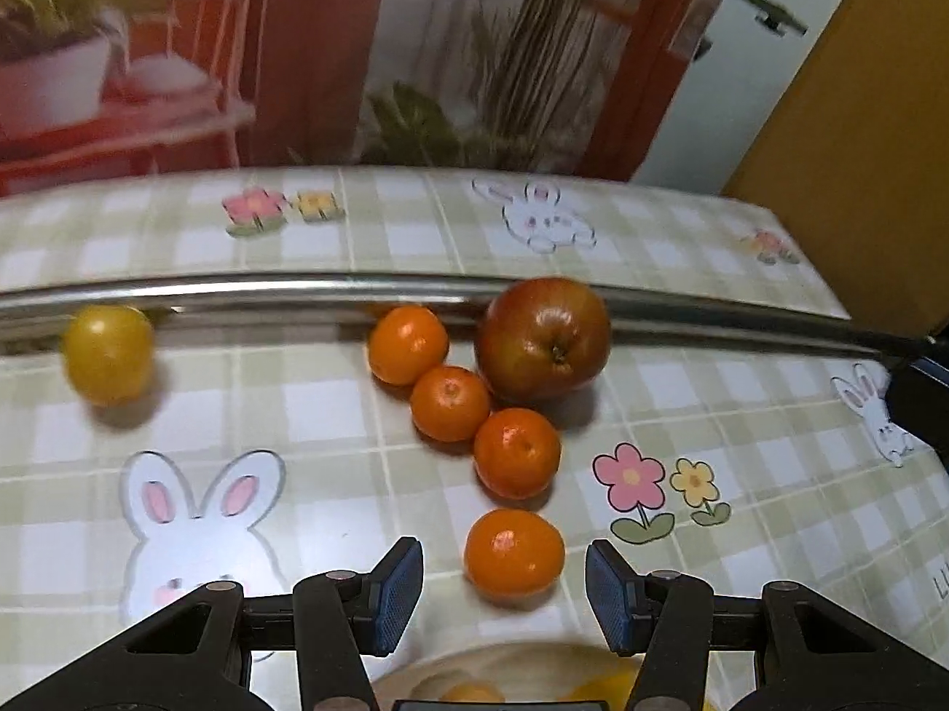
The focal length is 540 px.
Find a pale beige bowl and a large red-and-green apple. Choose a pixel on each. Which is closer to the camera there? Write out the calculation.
Pale beige bowl: pixel (440, 665), depth ≈ 16.9 cm
Large red-and-green apple: pixel (543, 348), depth ≈ 23.2 cm
Compare the depths: 16.9 < 23.2
Answer: pale beige bowl
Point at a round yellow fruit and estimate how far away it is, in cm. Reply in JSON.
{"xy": [108, 352], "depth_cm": 18.0}
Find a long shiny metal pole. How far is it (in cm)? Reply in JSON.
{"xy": [258, 294], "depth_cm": 23.5}
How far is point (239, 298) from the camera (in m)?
0.232
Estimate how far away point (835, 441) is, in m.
0.338
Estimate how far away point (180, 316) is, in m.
0.225
